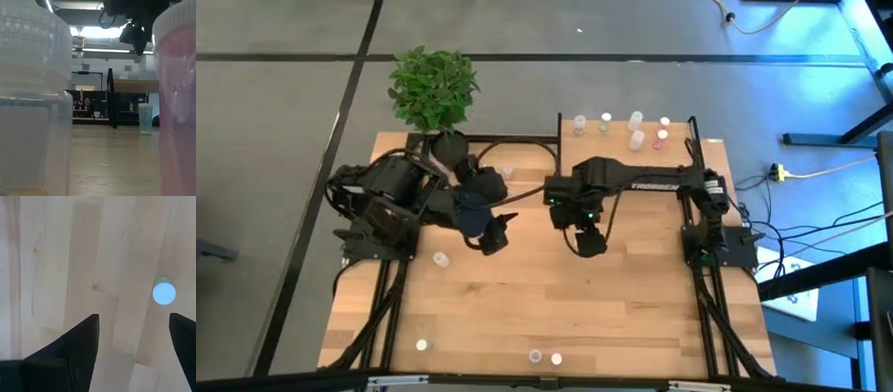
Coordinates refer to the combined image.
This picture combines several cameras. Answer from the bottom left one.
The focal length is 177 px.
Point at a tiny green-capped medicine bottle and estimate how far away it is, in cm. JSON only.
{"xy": [165, 293], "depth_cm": 20.2}
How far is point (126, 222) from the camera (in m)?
0.252
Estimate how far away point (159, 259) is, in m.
0.255
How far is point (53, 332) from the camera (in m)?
0.338
